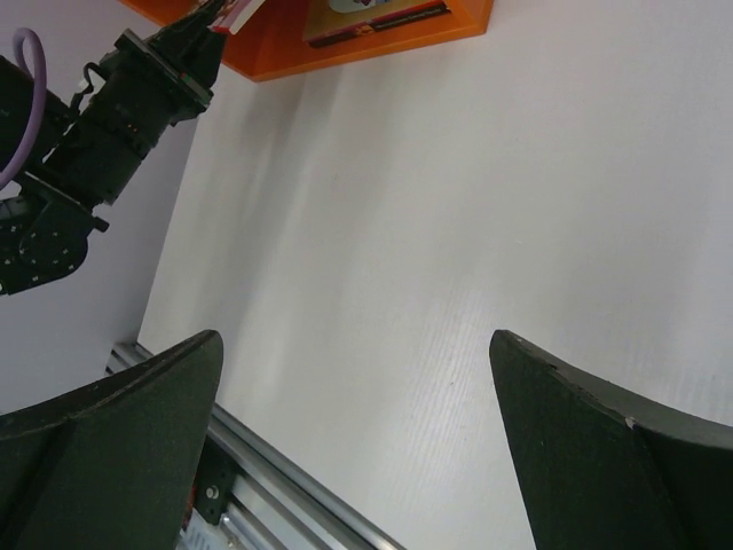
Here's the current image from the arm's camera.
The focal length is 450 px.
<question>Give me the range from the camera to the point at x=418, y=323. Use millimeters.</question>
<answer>356 millimeters</answer>
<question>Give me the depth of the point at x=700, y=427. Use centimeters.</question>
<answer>7.2 centimeters</answer>
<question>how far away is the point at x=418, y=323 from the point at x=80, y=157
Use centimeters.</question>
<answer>29.5 centimeters</answer>
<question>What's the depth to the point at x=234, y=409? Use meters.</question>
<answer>0.493 meters</answer>
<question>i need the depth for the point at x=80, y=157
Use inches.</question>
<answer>13.7 inches</answer>
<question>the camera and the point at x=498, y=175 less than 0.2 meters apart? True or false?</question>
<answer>False</answer>
